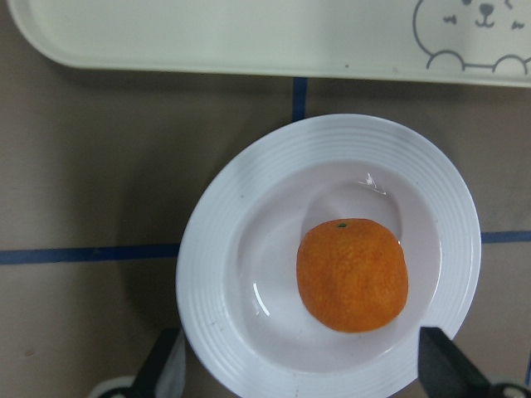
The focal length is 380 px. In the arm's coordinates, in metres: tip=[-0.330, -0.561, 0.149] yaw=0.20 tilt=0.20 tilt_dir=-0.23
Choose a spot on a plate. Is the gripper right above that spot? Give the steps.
Plate: at (321, 169)
Spot straight below the gripper: (253, 245)
Gap right in the picture ≈ 0.051 m
Gap up in the picture ≈ 0.056 m
Picture right, in the arm's axes = (cos(yaw), sin(yaw)) = (cos(0.20), sin(0.20)) = (0.980, 0.199)
Picture up, in the arm's axes = (-sin(yaw), cos(yaw)) = (-0.199, 0.980)
Move = gap right · picture right + gap up · picture up = 0.051 · (0.980, 0.199) + 0.056 · (-0.199, 0.980) = (0.039, 0.065) m
Goal = tip + move = (-0.330, -0.561) + (0.039, 0.065) = (-0.291, -0.496) m
Distance to move = √(0.039² + 0.065²) = 0.076 m
Lined up (within 0.02 m)? 0.076 ≥ 0.02, so no
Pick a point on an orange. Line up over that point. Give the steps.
Orange: at (351, 263)
Spot straight below the gripper: (253, 245)
Gap right in the picture ≈ 0.058 m
Gap up in the picture ≈ -0.002 m
Picture right, in the arm's axes = (cos(yaw), sin(yaw)) = (cos(0.20), sin(0.20)) = (0.980, 0.199)
Picture up, in the arm's axes = (-sin(yaw), cos(yaw)) = (-0.199, 0.980)
Move = gap right · picture right + gap up · picture up = 0.058 · (0.980, 0.199) + (-0.002) · (-0.199, 0.980) = (0.057, 0.010) m
Goal = tip + move = (-0.330, -0.561) + (0.057, 0.010) = (-0.273, -0.551) m
Distance to move = √(0.057² + 0.010²) = 0.058 m
Lined up before moving (within 0.02 m)? 0.058 ≥ 0.02, so no
